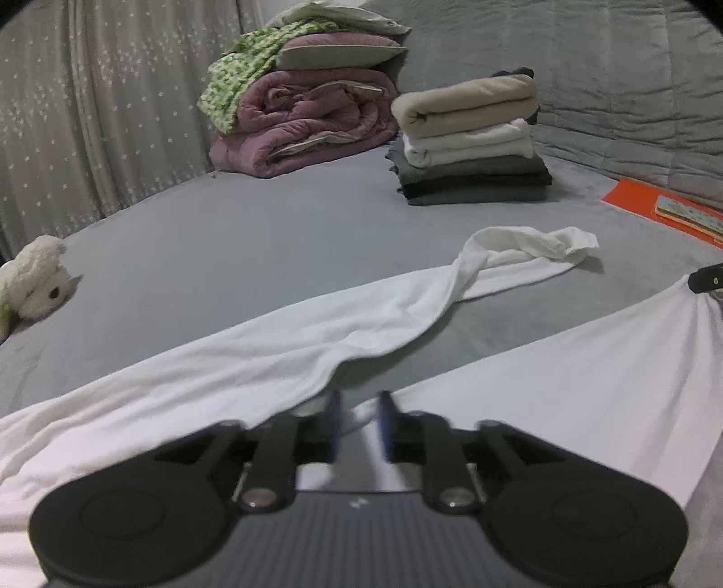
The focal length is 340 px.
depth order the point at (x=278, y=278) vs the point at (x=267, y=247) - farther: The point at (x=267, y=247)
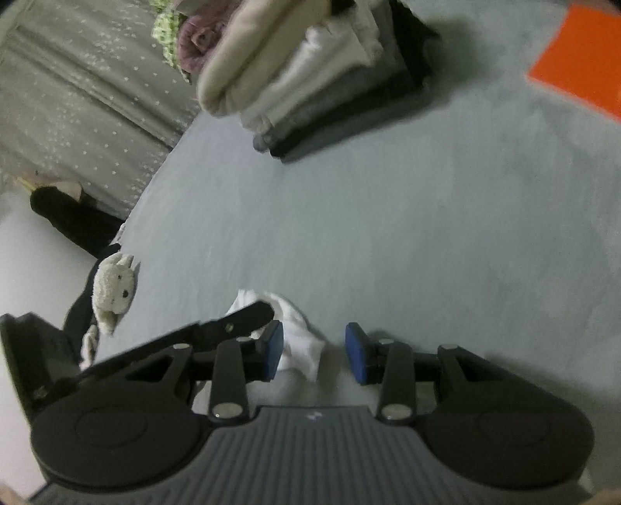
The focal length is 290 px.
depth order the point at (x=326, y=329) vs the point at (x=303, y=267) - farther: The point at (x=303, y=267)
